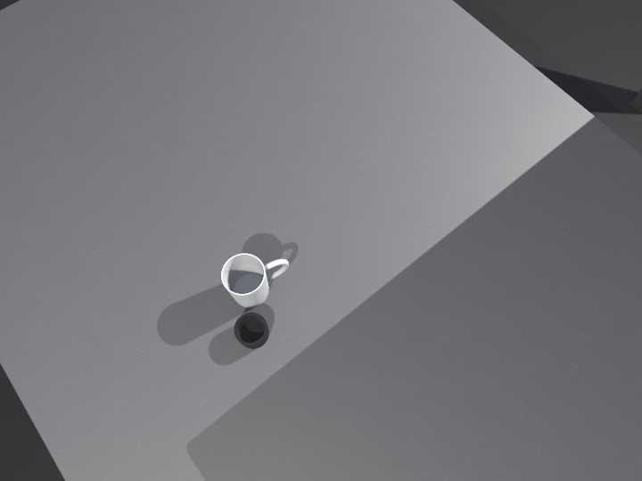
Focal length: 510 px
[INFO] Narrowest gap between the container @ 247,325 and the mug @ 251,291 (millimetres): 16 mm
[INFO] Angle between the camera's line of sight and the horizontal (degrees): 68°
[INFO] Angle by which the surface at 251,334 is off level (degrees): 0°
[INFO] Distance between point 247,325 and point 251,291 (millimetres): 95 mm
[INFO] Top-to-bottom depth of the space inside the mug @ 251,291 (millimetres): 87 mm
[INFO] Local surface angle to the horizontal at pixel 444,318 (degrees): 0°
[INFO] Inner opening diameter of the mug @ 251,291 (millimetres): 67 mm
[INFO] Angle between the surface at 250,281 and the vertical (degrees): 90°
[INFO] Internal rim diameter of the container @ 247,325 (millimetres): 46 mm
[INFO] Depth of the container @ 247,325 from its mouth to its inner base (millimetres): 34 mm
